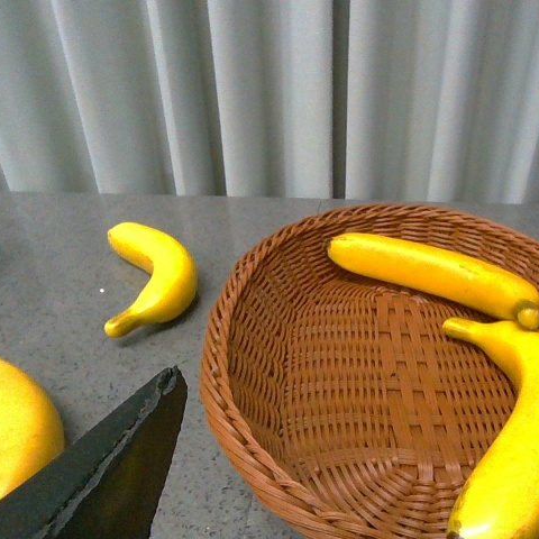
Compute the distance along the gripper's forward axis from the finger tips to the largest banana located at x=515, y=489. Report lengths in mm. around 45 mm
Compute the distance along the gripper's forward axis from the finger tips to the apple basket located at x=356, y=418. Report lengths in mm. around 121 mm
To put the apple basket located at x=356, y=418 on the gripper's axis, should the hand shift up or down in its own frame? down
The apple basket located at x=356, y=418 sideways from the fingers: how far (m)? right by 0.017 m
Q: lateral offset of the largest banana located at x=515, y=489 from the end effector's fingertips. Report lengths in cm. right by 7.9 cm
